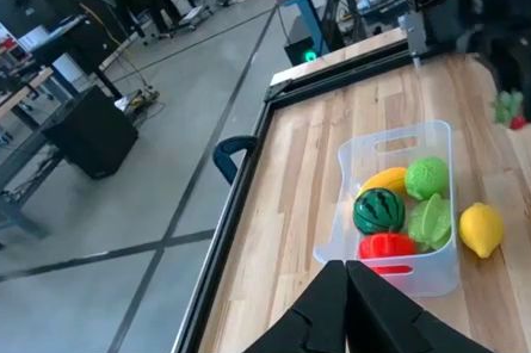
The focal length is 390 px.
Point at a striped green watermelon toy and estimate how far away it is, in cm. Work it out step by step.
Pixel: (380, 209)
Edge pixels: (353, 211), (405, 211)
Span in pixels = 405 - 353 = 52 px
True span ~ 5.8 cm
Depth = focal length * true span / span in pixels = 390 * 5.8 / 52 = 43.5 cm
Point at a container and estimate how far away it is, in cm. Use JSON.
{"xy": [382, 150], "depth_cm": 58.6}
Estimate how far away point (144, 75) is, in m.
4.343
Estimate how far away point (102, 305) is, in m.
1.853
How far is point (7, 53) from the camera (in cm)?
289.0
